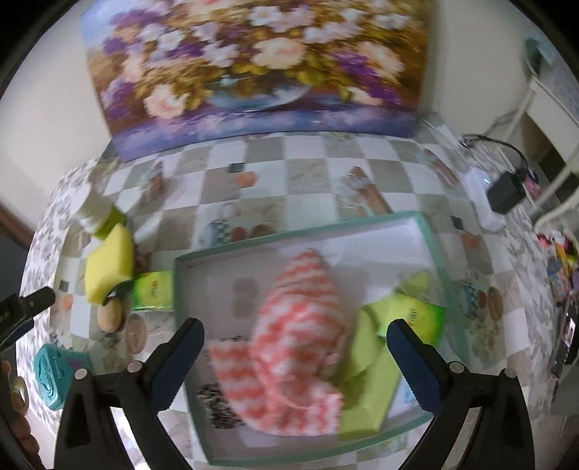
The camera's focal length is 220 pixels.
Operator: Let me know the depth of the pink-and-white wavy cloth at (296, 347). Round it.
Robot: It's roughly 0.15 m from the lens.
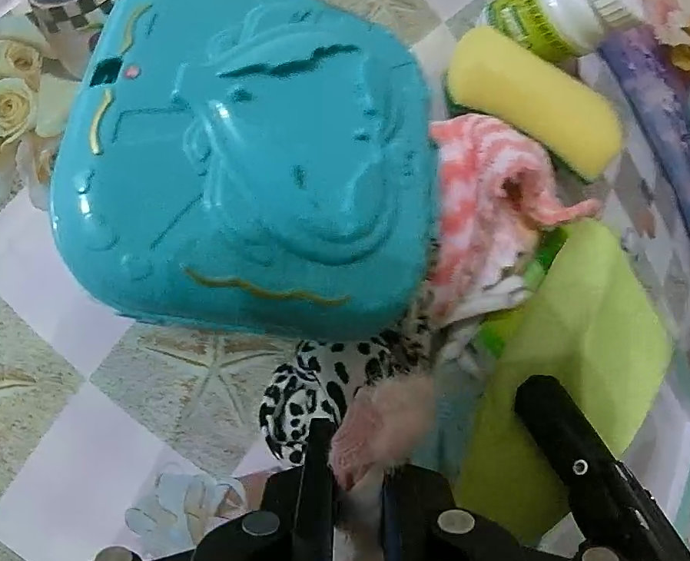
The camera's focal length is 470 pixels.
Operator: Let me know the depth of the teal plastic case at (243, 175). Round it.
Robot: It's roughly 0.08 m from the lens.
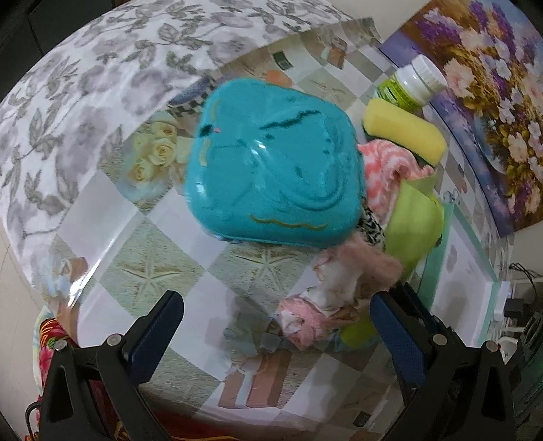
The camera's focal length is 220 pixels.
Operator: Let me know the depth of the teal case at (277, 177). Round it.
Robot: It's roughly 0.08 m from the lens.
